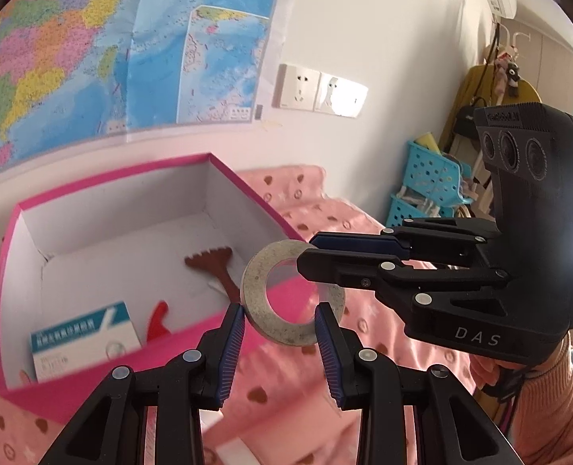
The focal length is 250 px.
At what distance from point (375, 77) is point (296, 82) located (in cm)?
25.1

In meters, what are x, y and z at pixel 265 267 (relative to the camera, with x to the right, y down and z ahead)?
(-0.012, 0.019, 0.136)

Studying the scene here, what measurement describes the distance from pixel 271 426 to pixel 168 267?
22.3 centimetres

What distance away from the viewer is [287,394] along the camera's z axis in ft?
0.655

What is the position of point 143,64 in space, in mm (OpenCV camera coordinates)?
(-182, -223, 221)

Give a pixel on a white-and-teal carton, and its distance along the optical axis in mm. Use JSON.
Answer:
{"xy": [80, 336], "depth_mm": 143}

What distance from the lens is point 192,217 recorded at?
0.367 metres

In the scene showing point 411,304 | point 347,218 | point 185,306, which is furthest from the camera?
point 347,218

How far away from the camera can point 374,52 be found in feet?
1.428

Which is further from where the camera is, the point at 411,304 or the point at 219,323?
the point at 219,323

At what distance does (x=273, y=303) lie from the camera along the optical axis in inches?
7.31

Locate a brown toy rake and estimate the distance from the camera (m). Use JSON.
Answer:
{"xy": [216, 265], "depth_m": 0.294}

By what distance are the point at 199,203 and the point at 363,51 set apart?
48.0 cm

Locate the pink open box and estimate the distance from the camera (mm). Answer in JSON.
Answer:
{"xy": [80, 189], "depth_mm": 222}

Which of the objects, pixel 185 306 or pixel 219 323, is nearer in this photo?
pixel 219 323

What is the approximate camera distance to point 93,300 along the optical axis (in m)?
0.214

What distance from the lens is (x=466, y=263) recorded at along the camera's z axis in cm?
12.3

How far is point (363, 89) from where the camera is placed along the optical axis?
0.487 metres

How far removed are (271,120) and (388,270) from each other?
0.383 m

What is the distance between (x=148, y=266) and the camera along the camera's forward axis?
0.277 metres
